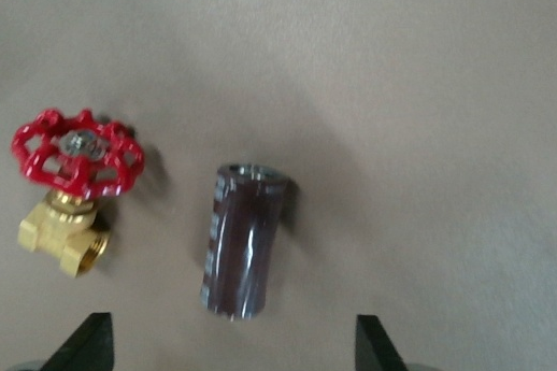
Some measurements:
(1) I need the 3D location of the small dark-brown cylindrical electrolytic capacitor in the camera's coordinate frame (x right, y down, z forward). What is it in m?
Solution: (-0.004, 0.004, 0.166)
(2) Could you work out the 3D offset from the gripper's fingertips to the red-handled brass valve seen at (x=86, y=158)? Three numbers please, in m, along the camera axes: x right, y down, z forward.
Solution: (-0.058, -0.071, -0.002)
